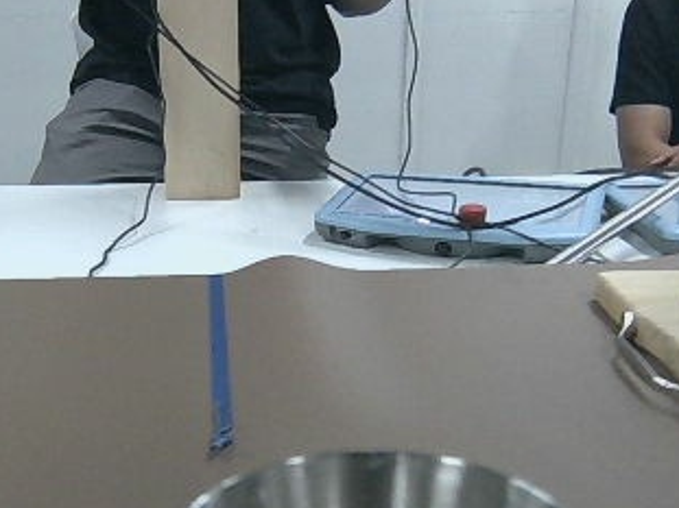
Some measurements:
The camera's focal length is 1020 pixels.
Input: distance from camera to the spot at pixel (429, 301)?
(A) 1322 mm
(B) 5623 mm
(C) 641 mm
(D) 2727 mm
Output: (C) 641 mm
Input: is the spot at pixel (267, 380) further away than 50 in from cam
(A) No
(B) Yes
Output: (A) No
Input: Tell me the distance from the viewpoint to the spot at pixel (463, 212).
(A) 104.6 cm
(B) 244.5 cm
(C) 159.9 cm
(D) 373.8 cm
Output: (A) 104.6 cm
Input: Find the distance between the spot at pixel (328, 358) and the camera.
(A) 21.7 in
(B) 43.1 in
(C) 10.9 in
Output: (A) 21.7 in
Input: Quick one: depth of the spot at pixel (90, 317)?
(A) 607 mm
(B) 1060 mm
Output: (A) 607 mm
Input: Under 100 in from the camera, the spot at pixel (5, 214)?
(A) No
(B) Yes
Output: (B) Yes
